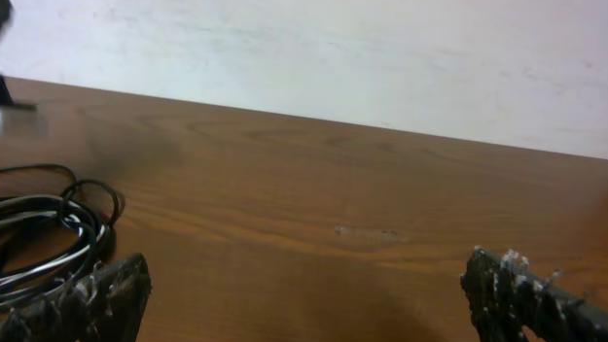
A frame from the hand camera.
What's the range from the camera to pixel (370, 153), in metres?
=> 0.519 m
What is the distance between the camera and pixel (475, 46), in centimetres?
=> 52.1 cm
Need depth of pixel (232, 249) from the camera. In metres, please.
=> 0.316 m
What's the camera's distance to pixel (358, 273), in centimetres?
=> 30.7 cm
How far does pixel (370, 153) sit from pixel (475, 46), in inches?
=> 9.8 in
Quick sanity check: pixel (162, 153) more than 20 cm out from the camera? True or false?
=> true
